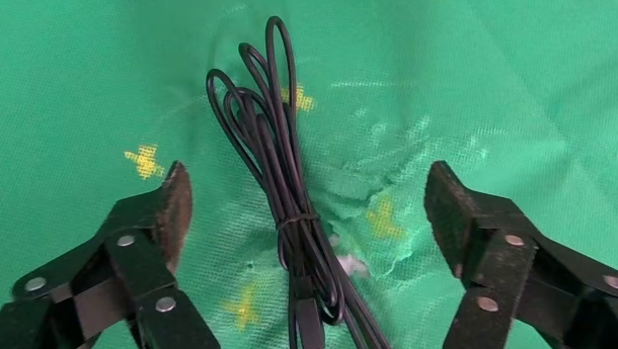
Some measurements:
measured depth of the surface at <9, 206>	153 mm.
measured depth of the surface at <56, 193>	157 mm.
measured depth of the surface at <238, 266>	165 mm.
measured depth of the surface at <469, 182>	188 mm.
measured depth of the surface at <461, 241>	127 mm.
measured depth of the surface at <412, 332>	173 mm.
